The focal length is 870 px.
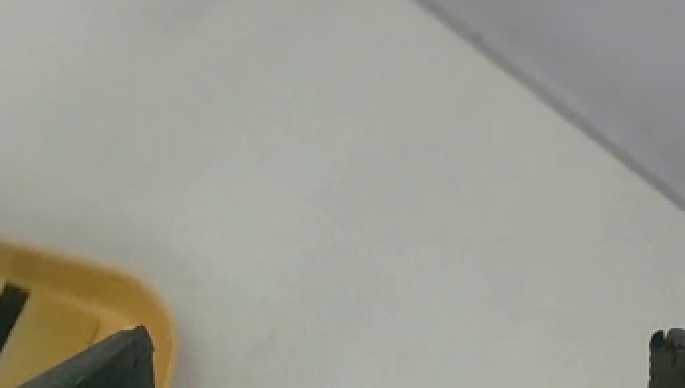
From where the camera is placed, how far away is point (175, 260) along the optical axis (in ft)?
1.589

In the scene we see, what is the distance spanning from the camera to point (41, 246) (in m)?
0.460

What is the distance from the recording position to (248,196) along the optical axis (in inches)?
20.61

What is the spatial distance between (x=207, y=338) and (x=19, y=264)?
0.334ft

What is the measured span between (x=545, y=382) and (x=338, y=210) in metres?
0.170

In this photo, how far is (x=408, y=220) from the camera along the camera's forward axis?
0.561 metres

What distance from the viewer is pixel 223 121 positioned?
54.4 centimetres

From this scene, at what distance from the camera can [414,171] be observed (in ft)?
1.915

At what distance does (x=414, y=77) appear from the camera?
2.055 ft

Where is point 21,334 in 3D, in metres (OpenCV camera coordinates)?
(-0.154, 0.069, 0.427)

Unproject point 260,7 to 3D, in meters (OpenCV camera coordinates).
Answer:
(-0.054, -0.125, 0.602)

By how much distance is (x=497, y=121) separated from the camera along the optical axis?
25.13 inches

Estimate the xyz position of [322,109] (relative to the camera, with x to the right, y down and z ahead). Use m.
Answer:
(-0.012, -0.055, 0.579)

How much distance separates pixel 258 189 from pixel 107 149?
8.9 centimetres

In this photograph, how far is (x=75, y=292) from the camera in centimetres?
44.3

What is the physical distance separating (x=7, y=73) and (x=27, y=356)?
16.9 cm

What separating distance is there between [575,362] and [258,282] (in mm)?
218
